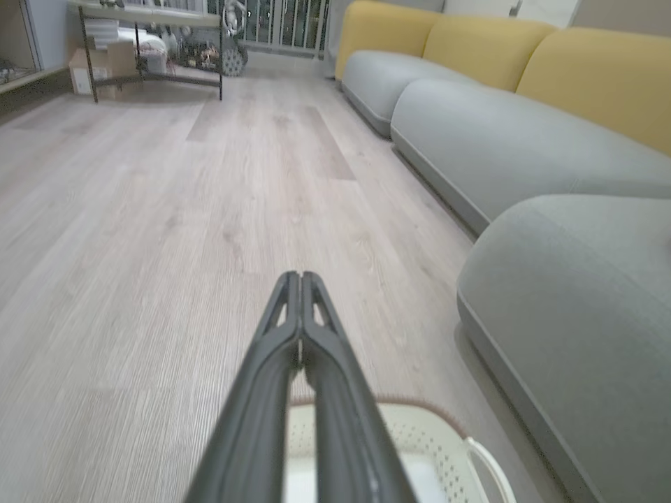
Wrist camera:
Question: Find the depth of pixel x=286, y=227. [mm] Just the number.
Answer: 1033

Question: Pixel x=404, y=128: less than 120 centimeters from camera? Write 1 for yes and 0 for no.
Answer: 0

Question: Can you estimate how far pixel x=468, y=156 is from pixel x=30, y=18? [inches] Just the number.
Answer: 77.5

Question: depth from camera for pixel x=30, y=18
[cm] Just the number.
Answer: 134.2

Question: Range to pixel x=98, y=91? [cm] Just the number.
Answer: 178.9

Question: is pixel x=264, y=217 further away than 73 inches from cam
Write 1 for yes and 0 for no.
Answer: 0

